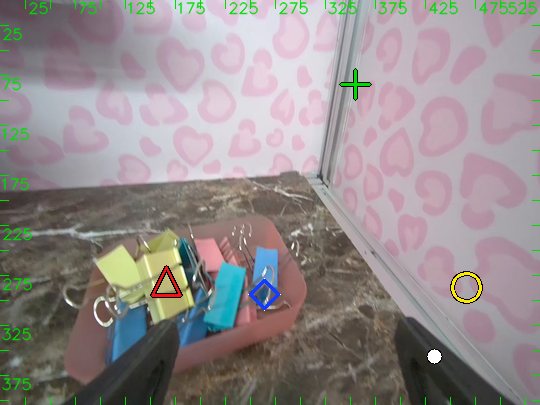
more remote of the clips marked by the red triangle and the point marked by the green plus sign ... point marked by the green plus sign
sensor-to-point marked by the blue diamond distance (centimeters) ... 22.9
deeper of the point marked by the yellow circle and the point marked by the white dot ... point marked by the yellow circle
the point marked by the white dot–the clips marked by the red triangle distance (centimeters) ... 19.3
